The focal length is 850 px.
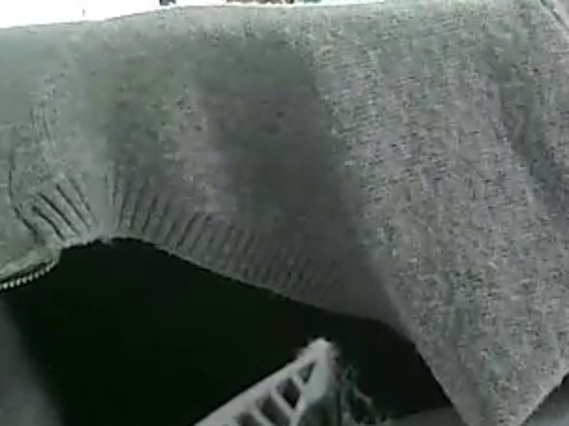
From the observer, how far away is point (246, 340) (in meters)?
0.516

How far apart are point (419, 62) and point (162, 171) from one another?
0.458ft

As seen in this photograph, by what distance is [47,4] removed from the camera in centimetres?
238.7

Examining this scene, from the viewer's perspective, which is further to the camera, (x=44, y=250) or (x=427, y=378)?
(x=427, y=378)

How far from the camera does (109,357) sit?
0.527 metres

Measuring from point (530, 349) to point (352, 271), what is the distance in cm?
11.9

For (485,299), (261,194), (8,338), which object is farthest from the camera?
(8,338)

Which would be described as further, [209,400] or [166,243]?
[209,400]

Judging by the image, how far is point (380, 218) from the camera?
39.8 centimetres

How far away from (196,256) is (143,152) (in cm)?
6.5

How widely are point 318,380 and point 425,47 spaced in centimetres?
30.8

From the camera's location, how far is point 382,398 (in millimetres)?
515

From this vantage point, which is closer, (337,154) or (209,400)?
(337,154)

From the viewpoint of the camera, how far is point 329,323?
1.672 ft

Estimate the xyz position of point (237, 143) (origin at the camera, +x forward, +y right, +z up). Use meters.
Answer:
(0.431, -0.023, 0.035)

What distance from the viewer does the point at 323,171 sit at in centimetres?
41.8

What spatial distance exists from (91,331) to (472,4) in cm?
28.9

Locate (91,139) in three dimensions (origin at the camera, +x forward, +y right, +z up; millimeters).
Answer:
(417, -91, 35)

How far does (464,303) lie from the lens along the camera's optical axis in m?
0.385

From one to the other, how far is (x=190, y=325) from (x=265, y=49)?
7.36 inches

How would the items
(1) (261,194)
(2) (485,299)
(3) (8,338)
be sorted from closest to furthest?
(2) (485,299), (1) (261,194), (3) (8,338)

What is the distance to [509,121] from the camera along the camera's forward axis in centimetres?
39.4

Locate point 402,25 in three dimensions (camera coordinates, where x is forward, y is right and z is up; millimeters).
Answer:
(400, 56, 90)
